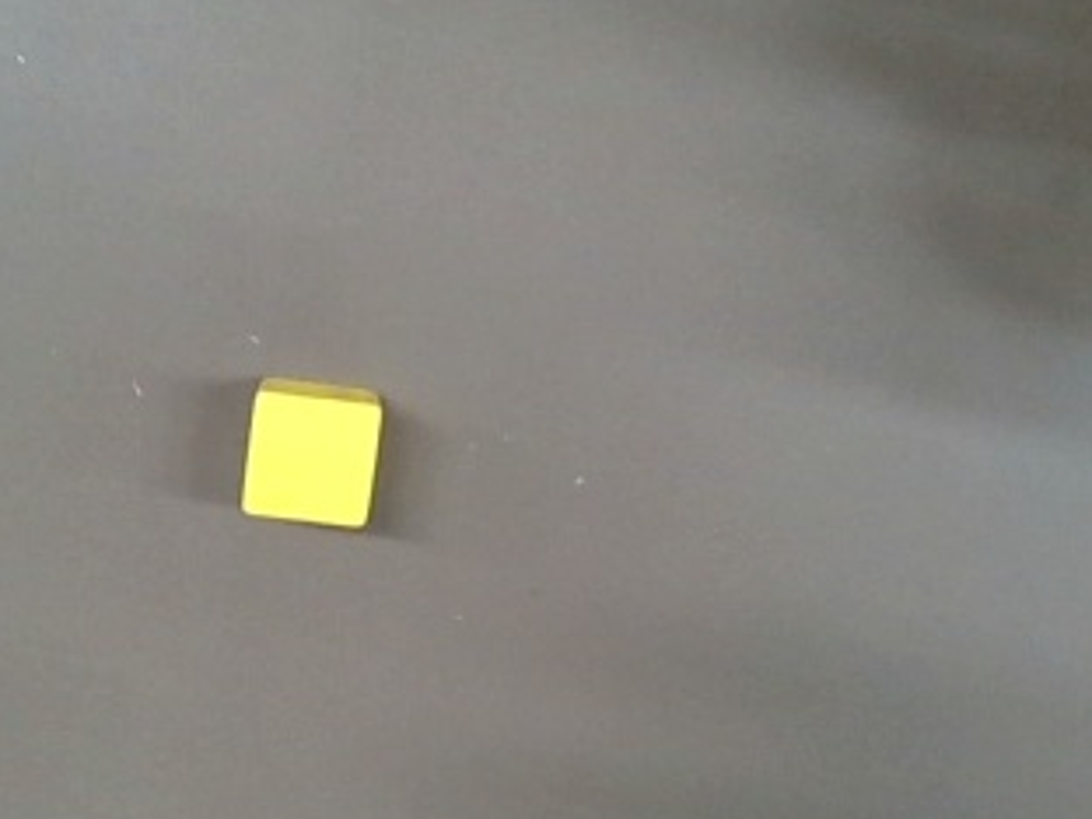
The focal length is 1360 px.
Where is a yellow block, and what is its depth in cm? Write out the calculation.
Pixel: (313, 446)
Opposite edges: (304, 519), (321, 387)
Size in pixels = √((321 - 304)² + (519 - 387)²) = 133 px
Physical size ≈ 5.2 cm
Distance = focal length × physical size / size in pixels = 1360 × 5.2 / 133 = 53.2 cm
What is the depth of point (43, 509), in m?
0.583
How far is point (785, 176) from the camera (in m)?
0.567
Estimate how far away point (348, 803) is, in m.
0.603
